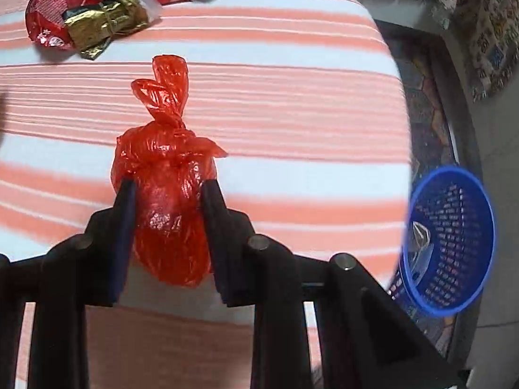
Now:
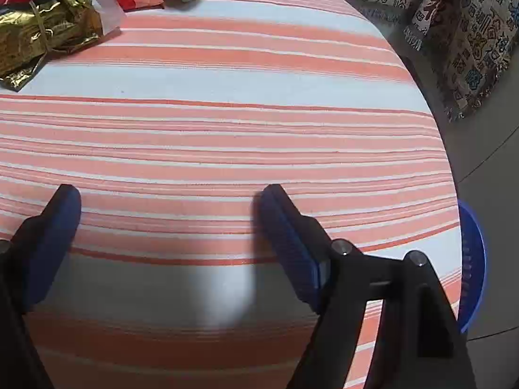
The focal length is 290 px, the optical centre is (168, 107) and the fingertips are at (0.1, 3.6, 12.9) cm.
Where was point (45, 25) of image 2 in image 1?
[110, 17]
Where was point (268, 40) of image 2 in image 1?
[266, 21]
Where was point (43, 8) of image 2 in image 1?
[108, 7]
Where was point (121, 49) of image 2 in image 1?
[161, 31]
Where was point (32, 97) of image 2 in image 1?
[103, 63]
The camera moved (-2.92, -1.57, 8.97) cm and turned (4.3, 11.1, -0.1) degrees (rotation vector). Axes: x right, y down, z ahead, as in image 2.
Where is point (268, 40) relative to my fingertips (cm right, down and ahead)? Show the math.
Match in image 1: (266, 21)
Lens distortion: small
With the camera's turn undone = (266, 21) rotated by (-4.3, -11.1, 0.1) degrees = (205, 48)
Shift in x = 205 - 268 = -63 px
Pixels from centre = 205 - 168 = 37 px
Depth = (focal length * move right - pixels from centre * move ahead) / shift = (290 * (-2.92) - 37 * 8.97) / (-63) = (-846.8 - 331.89) / (-63) = -1178.69 / (-63) = 18.7 cm
Right of the camera ~ 6.8 cm
Down from the camera ~ -4.6 cm
From the fingertips = (right, down, depth) - fingertips = (6.8, -4.6, 18.7) - (0.1, 3.6, 12.9) = (6.7, -8.2, 5.8) cm
Between the fingers? no
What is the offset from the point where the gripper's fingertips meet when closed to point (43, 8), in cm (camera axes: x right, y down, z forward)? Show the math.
Match in image 1: (108, 7)
Lens distortion: too large to triangulate
Estimated depth ~ 14.5 cm
Right of the camera ~ -7.0 cm
Down from the camera ~ -5.5 cm
From the fingertips = (right, down, depth) - fingertips = (-7.0, -5.5, 14.5) - (0.1, 3.6, 12.9) = (-7.1, -9.1, 1.6) cm
Between the fingers? no
